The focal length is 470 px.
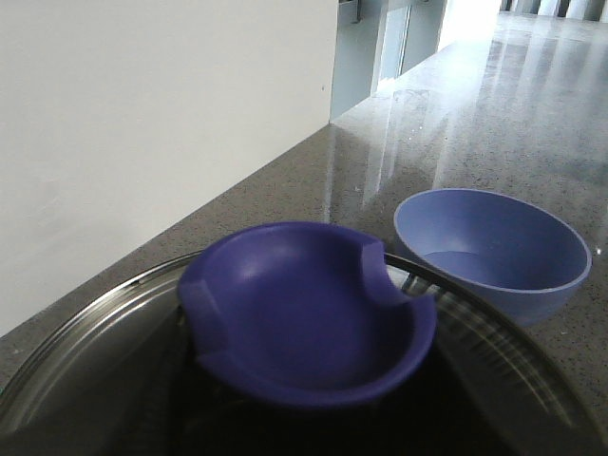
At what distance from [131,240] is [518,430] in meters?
0.397

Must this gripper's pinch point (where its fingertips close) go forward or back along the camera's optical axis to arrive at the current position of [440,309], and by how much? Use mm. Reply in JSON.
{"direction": "forward", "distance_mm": 48}

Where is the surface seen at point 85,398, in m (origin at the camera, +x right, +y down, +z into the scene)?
(-0.034, 0.029, 0.072)

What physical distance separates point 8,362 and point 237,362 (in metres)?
0.297

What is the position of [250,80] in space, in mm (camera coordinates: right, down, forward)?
(-61, -145, 528)

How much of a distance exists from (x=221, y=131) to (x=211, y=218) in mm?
96

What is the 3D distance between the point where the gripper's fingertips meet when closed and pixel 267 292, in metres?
0.016

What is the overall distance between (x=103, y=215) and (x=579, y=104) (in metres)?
0.898

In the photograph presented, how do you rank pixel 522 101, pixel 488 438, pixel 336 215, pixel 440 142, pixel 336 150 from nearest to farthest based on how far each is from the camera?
1. pixel 488 438
2. pixel 336 215
3. pixel 336 150
4. pixel 440 142
5. pixel 522 101

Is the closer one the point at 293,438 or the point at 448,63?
the point at 293,438

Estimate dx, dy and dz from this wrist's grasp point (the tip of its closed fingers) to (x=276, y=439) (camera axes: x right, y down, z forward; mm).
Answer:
(-7, 33, 18)

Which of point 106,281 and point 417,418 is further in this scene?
point 106,281

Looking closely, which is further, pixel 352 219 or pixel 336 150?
pixel 336 150

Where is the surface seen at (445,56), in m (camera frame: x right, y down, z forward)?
(0.364, -0.395, 1.221)

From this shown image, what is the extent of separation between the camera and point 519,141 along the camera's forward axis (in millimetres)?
737

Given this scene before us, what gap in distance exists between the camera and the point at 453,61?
1183mm

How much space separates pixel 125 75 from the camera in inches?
14.66

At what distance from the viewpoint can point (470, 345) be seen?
3.74 inches

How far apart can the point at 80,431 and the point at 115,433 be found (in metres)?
0.015

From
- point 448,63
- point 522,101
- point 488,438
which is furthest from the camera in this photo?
point 448,63

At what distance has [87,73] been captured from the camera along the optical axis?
34.2cm

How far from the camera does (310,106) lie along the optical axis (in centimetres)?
68.5

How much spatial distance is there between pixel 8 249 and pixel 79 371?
0.967 feet

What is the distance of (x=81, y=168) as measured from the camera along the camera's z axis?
1.175 feet

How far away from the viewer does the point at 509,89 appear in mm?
985

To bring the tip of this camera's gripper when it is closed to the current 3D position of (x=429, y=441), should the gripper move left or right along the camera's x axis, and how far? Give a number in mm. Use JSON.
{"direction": "right", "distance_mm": 30}

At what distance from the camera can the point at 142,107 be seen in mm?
396
